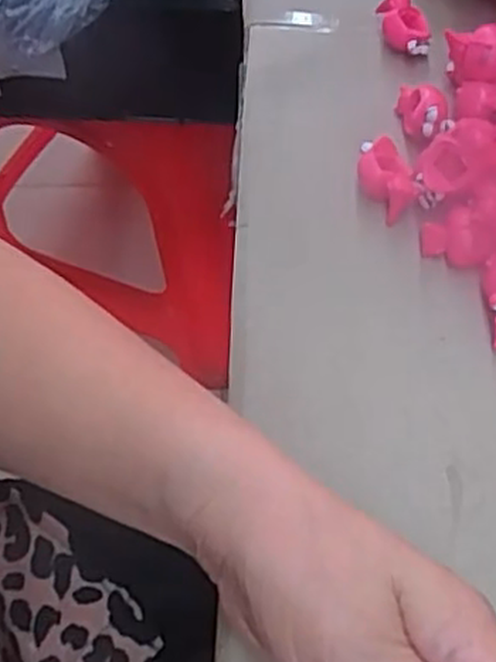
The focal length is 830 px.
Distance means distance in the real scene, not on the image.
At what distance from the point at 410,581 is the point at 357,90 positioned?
0.269 m

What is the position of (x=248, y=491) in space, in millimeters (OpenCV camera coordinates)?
(1, 49, 261)

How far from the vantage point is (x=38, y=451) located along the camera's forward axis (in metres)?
0.304

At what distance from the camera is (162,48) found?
66.9 cm

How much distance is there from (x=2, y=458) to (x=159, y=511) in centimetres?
7.5

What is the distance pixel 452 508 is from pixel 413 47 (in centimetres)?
23.6

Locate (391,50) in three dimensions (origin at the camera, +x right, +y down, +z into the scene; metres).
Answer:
(0.076, -0.148, 0.421)

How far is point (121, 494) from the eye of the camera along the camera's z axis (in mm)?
288

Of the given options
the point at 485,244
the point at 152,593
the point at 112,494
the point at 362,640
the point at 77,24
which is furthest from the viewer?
the point at 77,24

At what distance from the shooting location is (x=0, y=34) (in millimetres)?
594

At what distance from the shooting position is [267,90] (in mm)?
418

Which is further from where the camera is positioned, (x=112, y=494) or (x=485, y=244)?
(x=485, y=244)

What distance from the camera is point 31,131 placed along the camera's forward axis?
95.4cm

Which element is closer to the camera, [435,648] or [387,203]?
[435,648]

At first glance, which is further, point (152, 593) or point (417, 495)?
point (152, 593)

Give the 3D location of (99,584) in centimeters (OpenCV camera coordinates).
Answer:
(-7.3, 12.7, 44.4)

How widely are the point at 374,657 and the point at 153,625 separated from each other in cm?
24.3

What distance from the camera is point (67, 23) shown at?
604mm

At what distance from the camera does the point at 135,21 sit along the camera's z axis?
642mm

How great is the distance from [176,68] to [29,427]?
0.466 m

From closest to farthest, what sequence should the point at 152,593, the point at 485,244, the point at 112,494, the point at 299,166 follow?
the point at 112,494, the point at 485,244, the point at 299,166, the point at 152,593

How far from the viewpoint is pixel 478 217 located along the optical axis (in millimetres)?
341

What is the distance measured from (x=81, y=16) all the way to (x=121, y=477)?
43.3 centimetres
